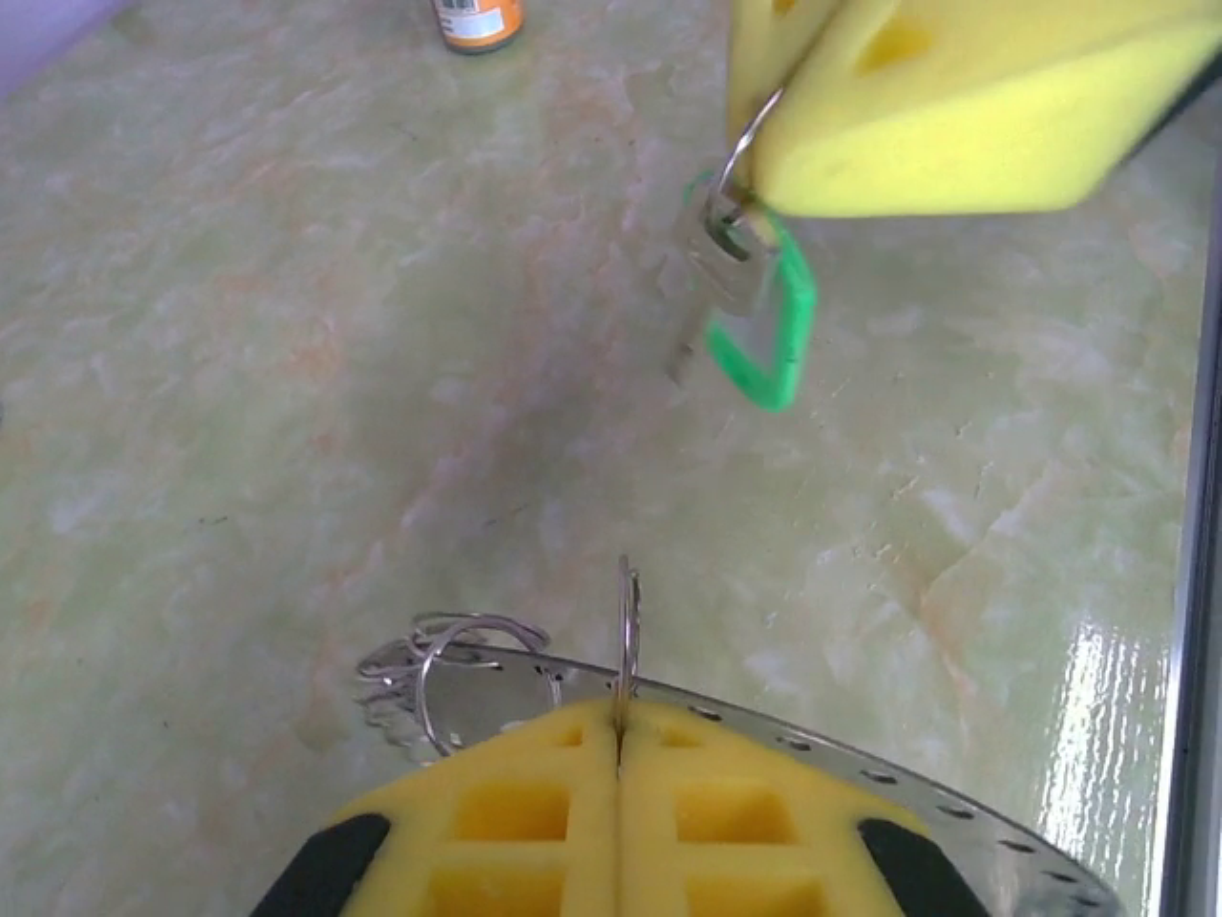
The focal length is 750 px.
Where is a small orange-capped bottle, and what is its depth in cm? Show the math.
Pixel: (478, 27)
Opposite edges: (440, 26), (520, 26)
Span in pixels = 520 - 440 = 80 px
True span ≈ 4.8 cm
Distance from the camera = focal length · true span / span in pixels = 750 · 4.8 / 80 = 45.0 cm
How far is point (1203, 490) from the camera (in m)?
0.263
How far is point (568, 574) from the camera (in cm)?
26.9
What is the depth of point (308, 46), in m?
0.493
